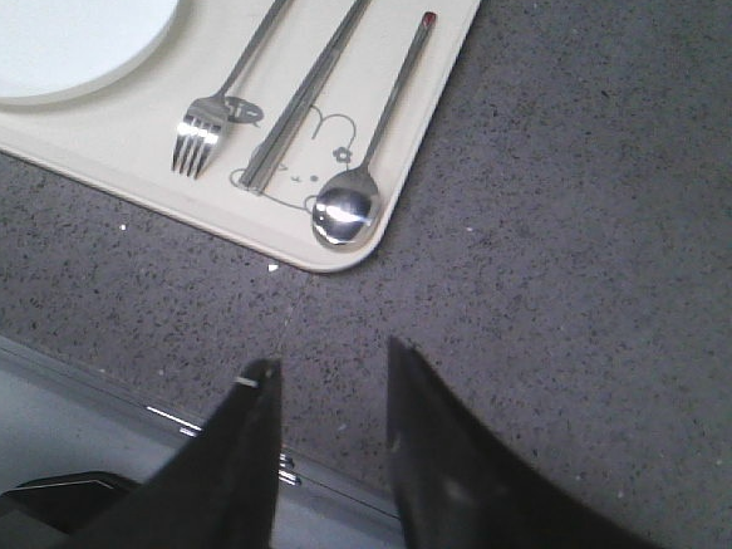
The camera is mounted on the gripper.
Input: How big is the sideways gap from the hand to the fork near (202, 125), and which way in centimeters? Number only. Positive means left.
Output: +7.9
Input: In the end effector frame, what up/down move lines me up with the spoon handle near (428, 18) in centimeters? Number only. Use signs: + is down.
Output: -6.0
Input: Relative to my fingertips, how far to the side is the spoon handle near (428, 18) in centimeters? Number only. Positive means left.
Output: -6.3
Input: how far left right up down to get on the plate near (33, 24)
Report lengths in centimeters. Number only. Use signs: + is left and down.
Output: (+19.8, -5.5)
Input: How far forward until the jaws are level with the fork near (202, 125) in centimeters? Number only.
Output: 27.3
